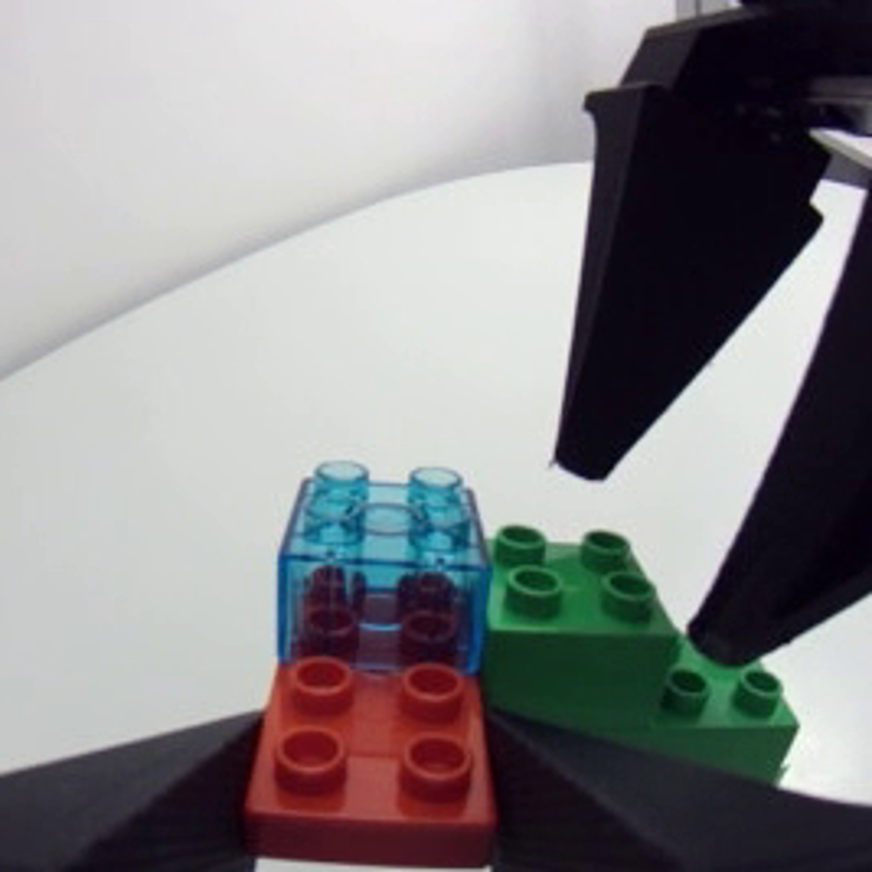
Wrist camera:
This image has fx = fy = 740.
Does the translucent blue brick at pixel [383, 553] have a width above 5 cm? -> No.
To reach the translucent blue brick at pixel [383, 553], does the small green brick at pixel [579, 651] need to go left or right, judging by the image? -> Left.
